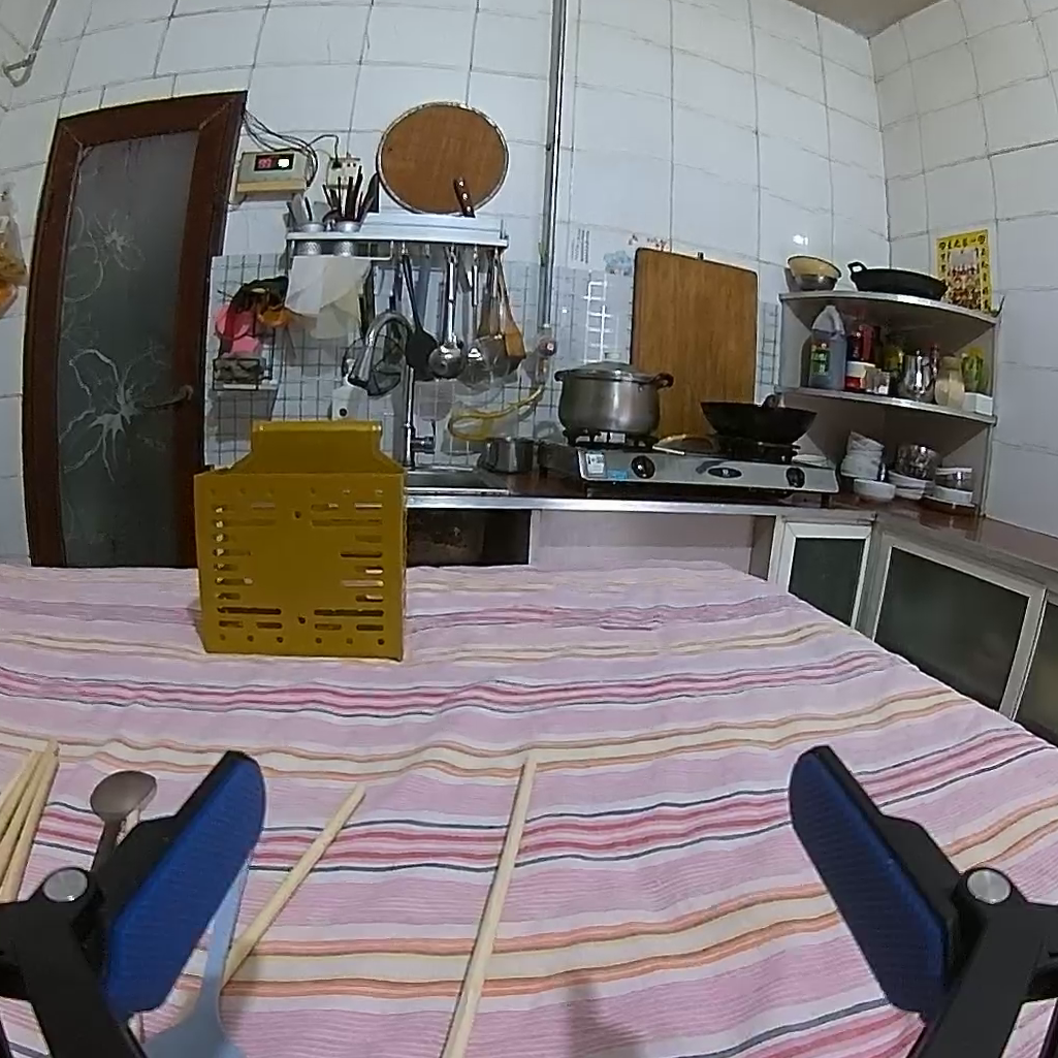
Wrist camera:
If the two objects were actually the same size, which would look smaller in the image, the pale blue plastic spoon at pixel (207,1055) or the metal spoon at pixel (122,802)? the metal spoon
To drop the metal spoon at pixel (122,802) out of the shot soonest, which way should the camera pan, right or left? right
